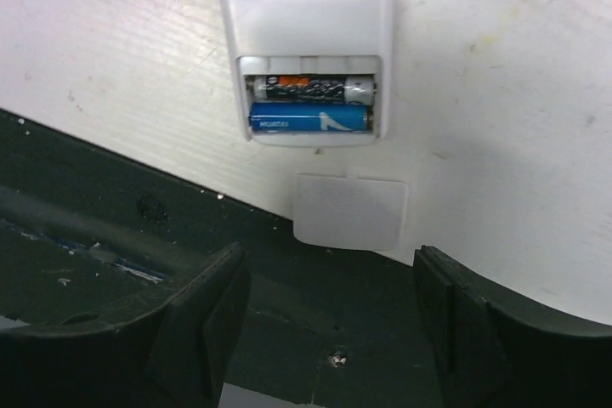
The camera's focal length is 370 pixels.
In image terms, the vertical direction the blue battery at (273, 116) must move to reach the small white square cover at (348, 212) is down.
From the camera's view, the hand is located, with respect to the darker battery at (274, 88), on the right.
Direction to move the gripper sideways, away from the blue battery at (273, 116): right.
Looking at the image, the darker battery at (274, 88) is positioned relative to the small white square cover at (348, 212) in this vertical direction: up.
